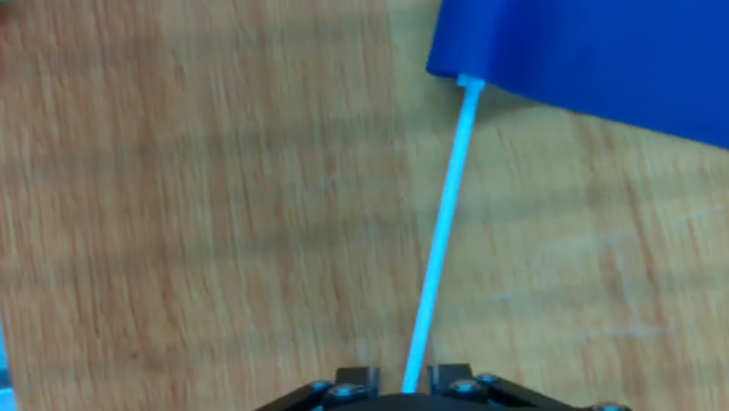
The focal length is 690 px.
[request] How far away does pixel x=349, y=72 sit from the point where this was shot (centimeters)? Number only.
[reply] 27.4
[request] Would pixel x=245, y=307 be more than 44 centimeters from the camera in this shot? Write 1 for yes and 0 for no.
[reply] 0
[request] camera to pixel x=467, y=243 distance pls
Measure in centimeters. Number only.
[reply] 27.9
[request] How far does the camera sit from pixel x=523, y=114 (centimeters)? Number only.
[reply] 27.5
